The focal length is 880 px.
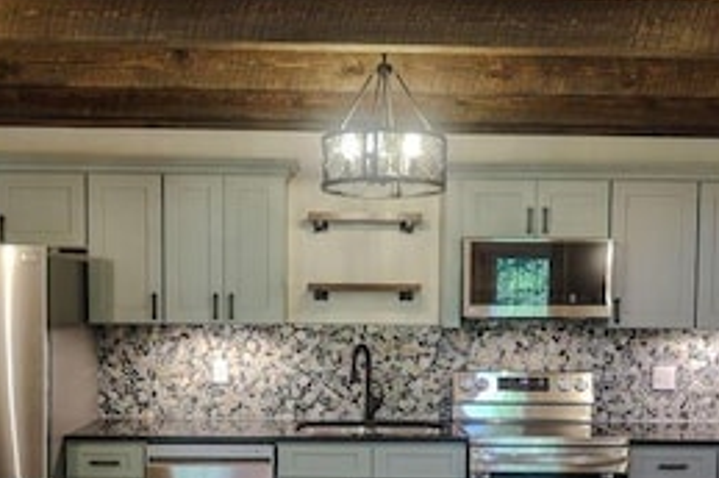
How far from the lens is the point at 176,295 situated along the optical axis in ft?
14.4

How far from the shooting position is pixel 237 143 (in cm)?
474

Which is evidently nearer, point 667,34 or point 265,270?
point 667,34

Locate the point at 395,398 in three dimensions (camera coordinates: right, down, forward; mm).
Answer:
(194, 862, 4624)

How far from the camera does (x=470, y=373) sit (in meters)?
4.59

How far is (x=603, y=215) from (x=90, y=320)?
2.62 metres

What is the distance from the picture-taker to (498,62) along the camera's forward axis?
402cm

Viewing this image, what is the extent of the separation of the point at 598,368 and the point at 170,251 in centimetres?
232

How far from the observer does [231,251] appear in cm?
442

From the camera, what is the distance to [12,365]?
3760 mm

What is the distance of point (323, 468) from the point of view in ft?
13.1

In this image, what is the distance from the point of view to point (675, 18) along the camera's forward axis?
132 inches

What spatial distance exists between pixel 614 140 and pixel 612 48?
1520mm

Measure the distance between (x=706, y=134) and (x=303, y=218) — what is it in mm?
2183

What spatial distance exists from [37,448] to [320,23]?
2.17 metres

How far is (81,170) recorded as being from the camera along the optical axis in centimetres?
443

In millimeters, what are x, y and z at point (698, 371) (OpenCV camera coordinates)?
(1824, 719, 4663)

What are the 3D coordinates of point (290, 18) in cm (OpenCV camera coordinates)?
(-25, -78, 332)

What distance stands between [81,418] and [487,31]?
264cm
